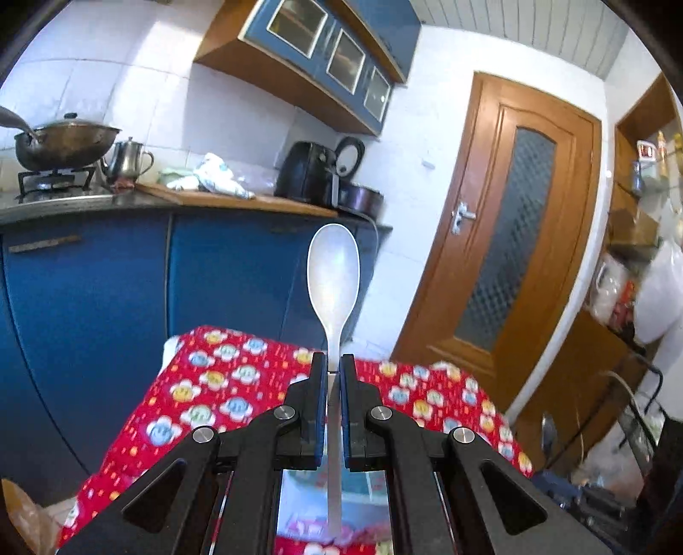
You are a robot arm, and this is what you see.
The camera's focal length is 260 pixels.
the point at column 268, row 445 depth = 2.5 inches
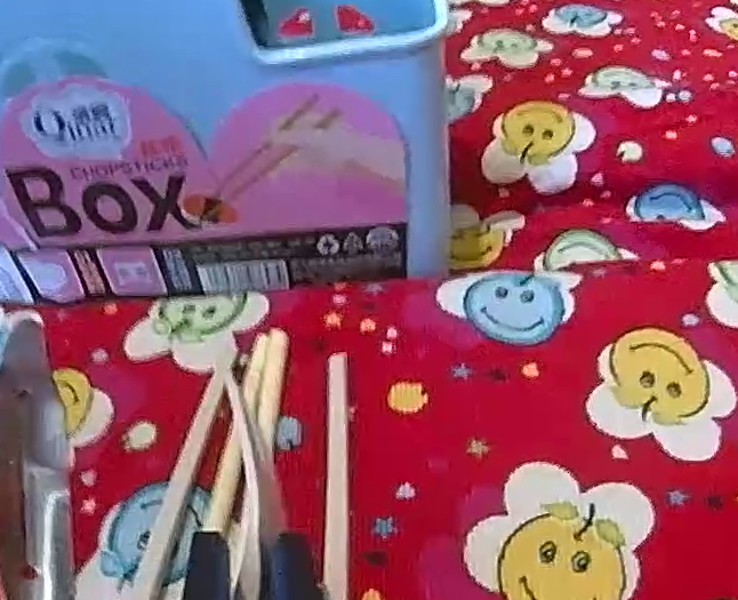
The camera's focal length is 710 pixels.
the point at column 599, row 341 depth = 6.7 inches
